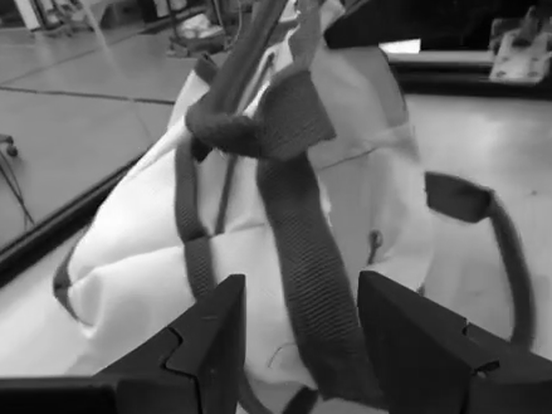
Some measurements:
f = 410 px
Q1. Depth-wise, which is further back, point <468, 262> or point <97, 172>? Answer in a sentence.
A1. I think point <97, 172>.

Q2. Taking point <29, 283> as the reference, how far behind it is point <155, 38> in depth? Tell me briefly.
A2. Around 4.64 m, I think.

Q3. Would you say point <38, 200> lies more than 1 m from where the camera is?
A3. yes

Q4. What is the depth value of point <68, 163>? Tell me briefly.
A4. Roughly 2.43 m.

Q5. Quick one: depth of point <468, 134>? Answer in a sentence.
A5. That's 0.41 m.

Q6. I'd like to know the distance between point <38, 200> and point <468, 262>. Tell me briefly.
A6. About 2.30 m.

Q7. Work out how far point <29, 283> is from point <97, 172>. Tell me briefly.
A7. Roughly 2.15 m.

